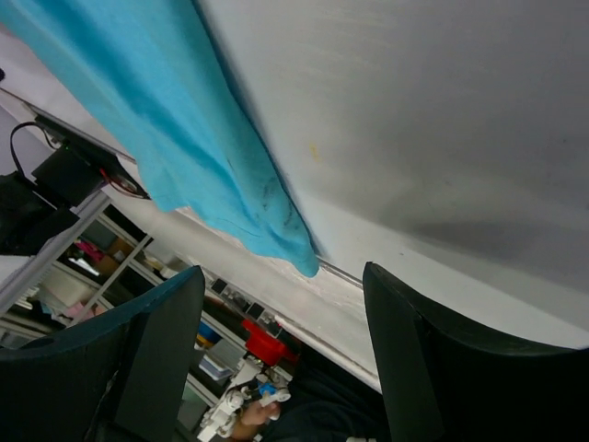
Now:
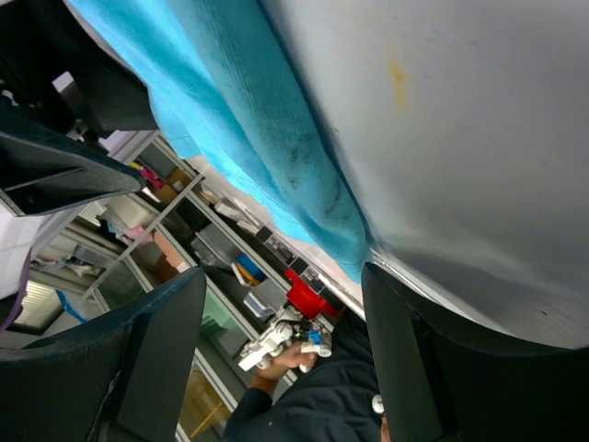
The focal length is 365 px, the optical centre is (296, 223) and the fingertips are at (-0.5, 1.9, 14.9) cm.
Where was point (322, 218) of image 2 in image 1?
[282, 229]
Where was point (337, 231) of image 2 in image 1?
[292, 239]
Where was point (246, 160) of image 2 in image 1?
[229, 201]
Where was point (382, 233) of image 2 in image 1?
[319, 236]
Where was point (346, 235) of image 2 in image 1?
[298, 241]
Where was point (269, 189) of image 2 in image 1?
[244, 219]
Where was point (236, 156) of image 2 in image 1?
[222, 198]
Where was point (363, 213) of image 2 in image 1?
[306, 225]
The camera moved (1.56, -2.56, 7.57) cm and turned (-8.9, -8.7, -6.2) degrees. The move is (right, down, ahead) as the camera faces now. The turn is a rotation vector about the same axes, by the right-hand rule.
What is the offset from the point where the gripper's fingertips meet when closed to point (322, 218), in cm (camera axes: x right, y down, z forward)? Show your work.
Match in image 1: (282, 229)
Lens distortion: small
With the camera's turn undone = (282, 229) rotated by (8.9, 8.7, 6.2) degrees = (340, 173)
Shift in y = 173 - 218 = -45 px
Pixels from centre = 173 - 223 = -50 px
Depth = (focal length * move down - pixels from centre * move ahead) / shift = (365 * (-2.56) - (-50) * 7.57) / (-45) = (-934.4 - (-378.5)) / (-45) = -555.9 / (-45) = 12.4 cm
Right of the camera = (x - centre x) * depth / focal length = (322 - 296) * 12.4 / 365 = 0.9 cm
Down from the camera = (y - centre y) * depth / focal length = (218 - 223) * 12.4 / 365 = -0.2 cm
From the fingertips = (right, down, depth) - fingertips = (0.9, -0.2, 12.4) - (-0.5, 1.9, 14.9) = (1.4, -2.1, -2.5) cm
Between the fingers? no
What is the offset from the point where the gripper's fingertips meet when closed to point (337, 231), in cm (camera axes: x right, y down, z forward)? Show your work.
Match in image 1: (292, 239)
Lens distortion: small
With the camera's turn undone = (292, 239) rotated by (8.9, 8.7, 6.2) degrees = (349, 185)
Shift in y = 185 - 231 = -46 px
Pixels from centre = 185 - 223 = -38 px
Depth = (focal length * move down - pixels from centre * move ahead) / shift = (365 * (-2.56) - (-38) * 7.57) / (-46) = (-934.4 - (-287.66)) / (-46) = -646.74 / (-46) = 14.1 cm
Right of the camera = (x - centre x) * depth / focal length = (337 - 296) * 14.1 / 365 = 1.6 cm
Down from the camera = (y - centre y) * depth / focal length = (231 - 223) * 14.1 / 365 = 0.3 cm
From the fingertips = (right, down, depth) - fingertips = (1.6, 0.3, 14.1) - (-0.5, 1.9, 14.9) = (2.1, -1.6, -0.8) cm
Between the fingers? maybe
